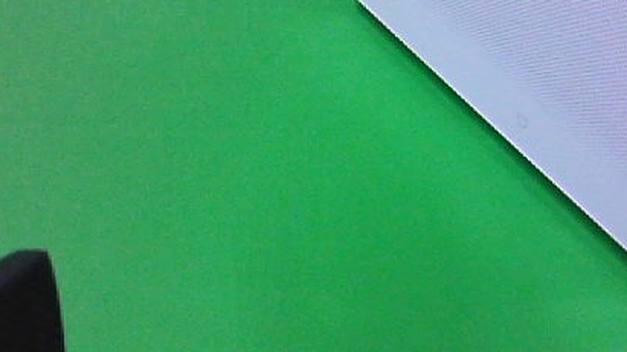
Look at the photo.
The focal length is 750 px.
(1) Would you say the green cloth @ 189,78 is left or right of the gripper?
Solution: left
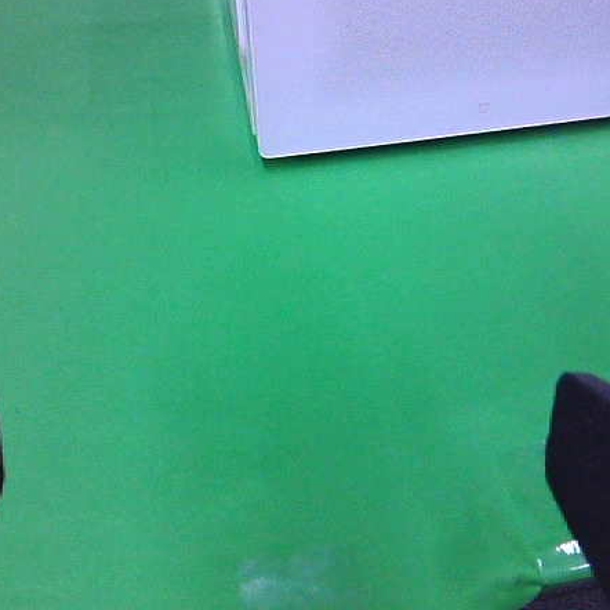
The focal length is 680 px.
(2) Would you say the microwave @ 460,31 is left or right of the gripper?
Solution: right
